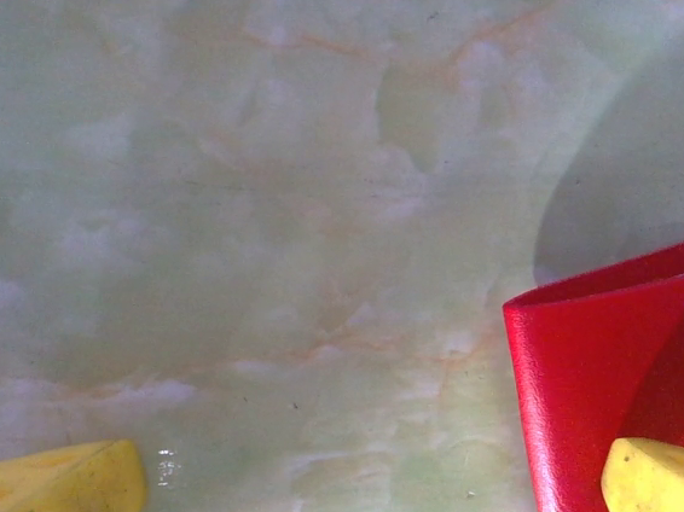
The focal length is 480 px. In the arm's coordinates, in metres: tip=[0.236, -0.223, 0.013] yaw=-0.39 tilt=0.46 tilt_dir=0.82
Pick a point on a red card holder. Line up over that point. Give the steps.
Red card holder: at (633, 347)
Where the gripper would land: (366, 425)
Offset right in the image ≈ 0.048 m
Offset up in the image ≈ 0.018 m
Image right, in the arm's axes = (cos(yaw), sin(yaw)) = (cos(-0.39), sin(-0.39)) = (0.925, -0.380)
Image up, in the arm's axes = (-sin(yaw), cos(yaw)) = (0.380, 0.925)
Move = offset right × image right + offset up × image up = 0.048 × (0.925, -0.380) + 0.018 × (0.380, 0.925) = (0.051, -0.002) m
Target = tip + move = (0.236, -0.223) + (0.051, -0.002) = (0.287, -0.225) m
Length of the move = √(0.051² + (-0.002)²) = 0.051 m
Already lined up (within 0.02 m)? 0.051 ≥ 0.02, so no
